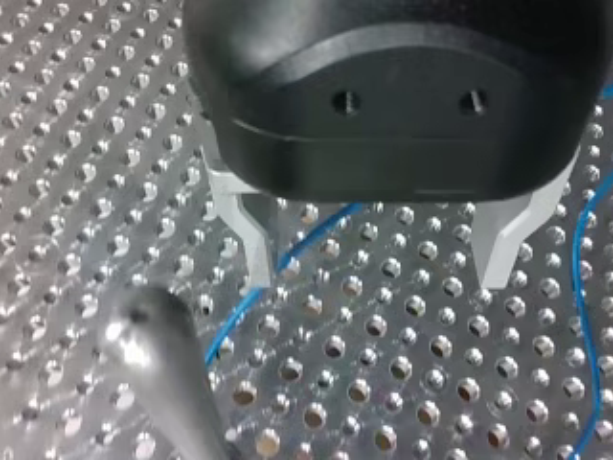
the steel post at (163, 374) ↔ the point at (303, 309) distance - 171 millimeters
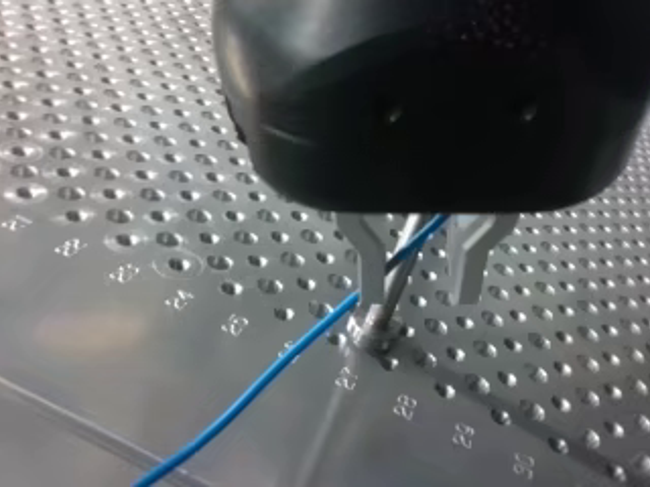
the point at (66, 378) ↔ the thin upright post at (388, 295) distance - 96 millimeters
